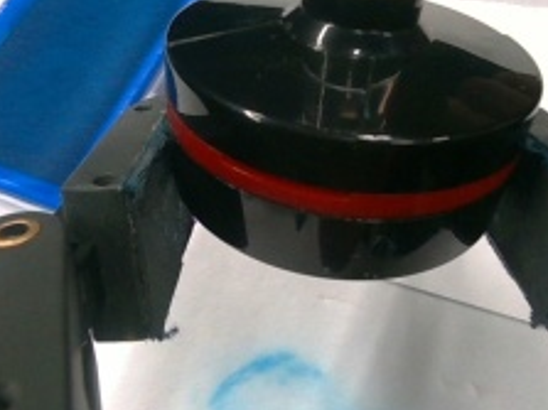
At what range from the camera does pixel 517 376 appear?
0.129 meters

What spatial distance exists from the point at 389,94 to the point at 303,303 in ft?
0.301

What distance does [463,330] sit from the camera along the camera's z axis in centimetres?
13.7

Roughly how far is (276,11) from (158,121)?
1.04 inches

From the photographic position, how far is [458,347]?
13.5 cm

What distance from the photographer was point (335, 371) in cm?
14.1

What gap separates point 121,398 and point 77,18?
0.455 ft

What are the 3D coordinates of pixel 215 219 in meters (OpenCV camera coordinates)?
(-0.009, 0.002, 0.080)

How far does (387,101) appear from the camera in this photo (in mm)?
68

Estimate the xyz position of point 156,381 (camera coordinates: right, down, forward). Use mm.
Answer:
(-32, 48, 152)

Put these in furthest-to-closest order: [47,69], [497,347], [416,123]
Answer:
1. [47,69]
2. [497,347]
3. [416,123]

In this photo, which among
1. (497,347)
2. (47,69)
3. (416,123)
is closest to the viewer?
(416,123)

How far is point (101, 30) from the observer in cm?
19.7

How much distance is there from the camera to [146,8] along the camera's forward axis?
0.197m

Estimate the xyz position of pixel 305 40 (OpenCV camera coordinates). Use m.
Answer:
(0.005, -0.024, 0.076)

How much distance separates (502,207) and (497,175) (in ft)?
0.057

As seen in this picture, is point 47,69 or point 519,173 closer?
point 519,173

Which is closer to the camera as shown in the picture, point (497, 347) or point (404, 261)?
point (404, 261)

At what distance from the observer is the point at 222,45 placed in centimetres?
7.8

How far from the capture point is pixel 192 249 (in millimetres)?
166

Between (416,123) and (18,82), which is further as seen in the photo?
(18,82)

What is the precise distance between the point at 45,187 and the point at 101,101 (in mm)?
34

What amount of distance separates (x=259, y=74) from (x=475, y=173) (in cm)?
3.2
